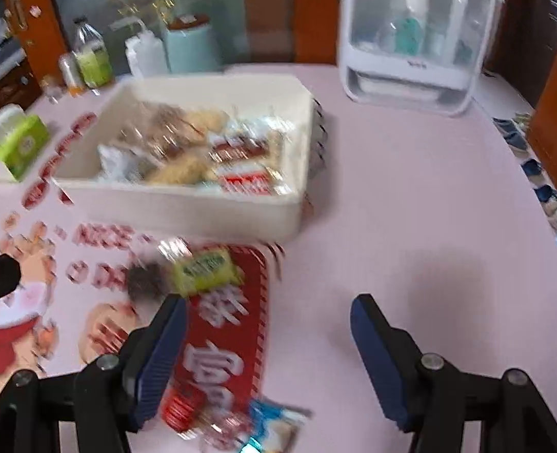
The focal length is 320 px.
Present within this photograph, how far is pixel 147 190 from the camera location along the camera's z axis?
299mm

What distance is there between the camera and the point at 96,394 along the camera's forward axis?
2.45 inches

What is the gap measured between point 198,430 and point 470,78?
0.628 metres

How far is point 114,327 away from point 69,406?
0.273 m

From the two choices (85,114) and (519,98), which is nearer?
(85,114)

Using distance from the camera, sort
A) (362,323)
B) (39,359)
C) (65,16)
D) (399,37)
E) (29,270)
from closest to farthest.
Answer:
(362,323)
(39,359)
(29,270)
(399,37)
(65,16)

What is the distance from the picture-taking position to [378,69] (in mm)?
449

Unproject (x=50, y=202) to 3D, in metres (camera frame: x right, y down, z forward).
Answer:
(-0.369, -0.036, 0.409)

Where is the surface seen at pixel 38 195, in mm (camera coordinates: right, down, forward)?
(-409, -49, 418)

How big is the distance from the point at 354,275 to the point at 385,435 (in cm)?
17.4

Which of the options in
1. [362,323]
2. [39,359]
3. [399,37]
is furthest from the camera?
[399,37]

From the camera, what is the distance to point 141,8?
1.815 ft

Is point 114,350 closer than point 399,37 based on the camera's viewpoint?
Yes

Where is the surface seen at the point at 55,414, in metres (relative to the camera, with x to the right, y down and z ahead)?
(-0.061, 0.053, 0.059)

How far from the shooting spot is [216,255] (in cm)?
32.8

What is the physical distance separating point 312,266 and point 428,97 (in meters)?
0.390

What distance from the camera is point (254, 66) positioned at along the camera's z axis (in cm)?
63.2

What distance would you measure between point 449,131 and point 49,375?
701 mm

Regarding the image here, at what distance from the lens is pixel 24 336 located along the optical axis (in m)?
0.277

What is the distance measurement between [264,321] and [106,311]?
17.9 cm

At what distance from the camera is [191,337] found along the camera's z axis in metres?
0.293

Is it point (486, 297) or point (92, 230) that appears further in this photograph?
point (92, 230)

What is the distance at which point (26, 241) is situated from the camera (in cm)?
36.2
